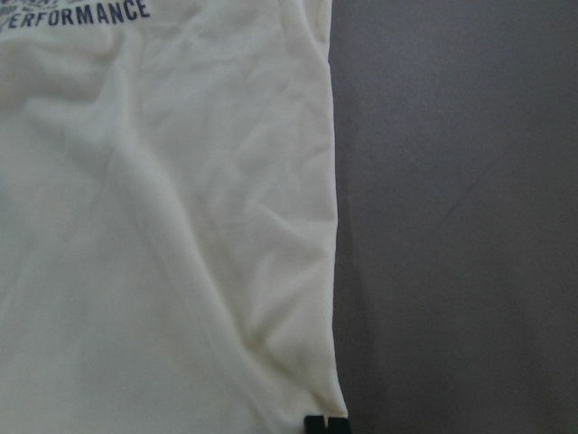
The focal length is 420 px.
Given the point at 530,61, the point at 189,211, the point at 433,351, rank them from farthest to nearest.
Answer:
the point at 530,61 > the point at 189,211 > the point at 433,351

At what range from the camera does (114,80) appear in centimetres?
21.3

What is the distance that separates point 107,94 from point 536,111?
0.696 ft

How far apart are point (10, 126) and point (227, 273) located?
0.135 meters

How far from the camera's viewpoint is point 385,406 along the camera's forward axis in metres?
0.161

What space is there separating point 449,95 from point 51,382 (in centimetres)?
22.0

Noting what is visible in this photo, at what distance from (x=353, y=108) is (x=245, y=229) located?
0.082 metres

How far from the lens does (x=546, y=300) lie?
172 mm

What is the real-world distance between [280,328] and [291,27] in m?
0.154

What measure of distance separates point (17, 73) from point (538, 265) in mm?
264

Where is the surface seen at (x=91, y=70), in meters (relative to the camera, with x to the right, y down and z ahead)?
(-0.102, -0.075, 0.214)

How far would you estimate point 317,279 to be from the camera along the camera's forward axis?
174 millimetres

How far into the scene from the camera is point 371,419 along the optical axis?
0.160m

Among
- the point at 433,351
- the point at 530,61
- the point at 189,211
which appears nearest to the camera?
the point at 433,351

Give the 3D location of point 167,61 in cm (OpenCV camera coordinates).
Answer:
(-6.4, -8.0, 21.8)

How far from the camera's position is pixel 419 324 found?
0.171 m

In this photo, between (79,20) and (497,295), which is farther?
(79,20)

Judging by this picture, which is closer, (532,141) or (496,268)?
(496,268)

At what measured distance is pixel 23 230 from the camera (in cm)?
18.8

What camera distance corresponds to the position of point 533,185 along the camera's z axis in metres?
0.190

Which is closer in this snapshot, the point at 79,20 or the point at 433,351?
the point at 433,351

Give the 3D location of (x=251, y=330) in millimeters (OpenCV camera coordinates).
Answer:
(-16, 46, 169)

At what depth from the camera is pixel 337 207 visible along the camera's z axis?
19.0 cm
